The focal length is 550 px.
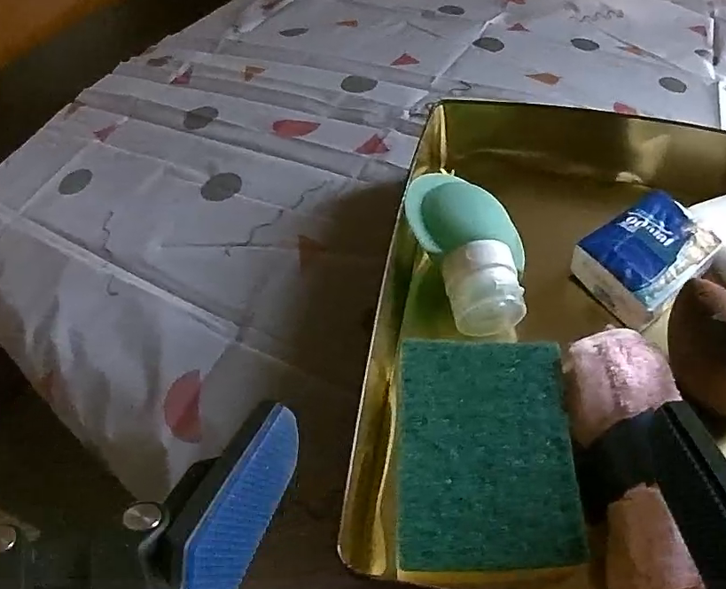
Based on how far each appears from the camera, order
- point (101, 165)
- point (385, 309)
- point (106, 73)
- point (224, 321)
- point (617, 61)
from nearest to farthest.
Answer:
point (385, 309) → point (224, 321) → point (101, 165) → point (617, 61) → point (106, 73)

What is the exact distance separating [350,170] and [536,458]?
0.234 meters

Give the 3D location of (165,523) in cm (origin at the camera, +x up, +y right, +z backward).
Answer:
(-3.6, -3.3, -7.9)

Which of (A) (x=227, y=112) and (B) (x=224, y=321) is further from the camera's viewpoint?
(A) (x=227, y=112)

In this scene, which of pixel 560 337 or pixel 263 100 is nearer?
pixel 560 337

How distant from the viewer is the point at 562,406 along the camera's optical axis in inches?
8.18

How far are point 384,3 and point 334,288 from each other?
1.346ft

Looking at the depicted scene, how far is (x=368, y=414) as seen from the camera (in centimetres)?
19.5

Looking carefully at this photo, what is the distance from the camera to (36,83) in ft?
1.798

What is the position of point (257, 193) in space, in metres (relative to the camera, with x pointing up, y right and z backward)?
(0.065, -0.071, -0.354)

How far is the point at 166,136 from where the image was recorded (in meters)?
0.409

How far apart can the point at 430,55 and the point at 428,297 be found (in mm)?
282

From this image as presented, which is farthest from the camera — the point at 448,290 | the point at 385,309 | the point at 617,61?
the point at 617,61

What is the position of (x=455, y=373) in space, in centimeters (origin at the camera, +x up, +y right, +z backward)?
(-3.3, 3.7, -22.2)

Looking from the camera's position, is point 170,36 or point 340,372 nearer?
point 340,372

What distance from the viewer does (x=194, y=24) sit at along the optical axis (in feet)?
1.858

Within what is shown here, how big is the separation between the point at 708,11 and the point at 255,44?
55.5 centimetres

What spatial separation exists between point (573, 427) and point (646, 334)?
83 millimetres

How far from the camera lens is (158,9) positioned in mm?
652

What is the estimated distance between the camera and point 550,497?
7.20 inches

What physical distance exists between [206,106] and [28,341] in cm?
24.1

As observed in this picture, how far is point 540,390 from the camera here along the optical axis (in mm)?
213

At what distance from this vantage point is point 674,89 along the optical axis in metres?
0.409
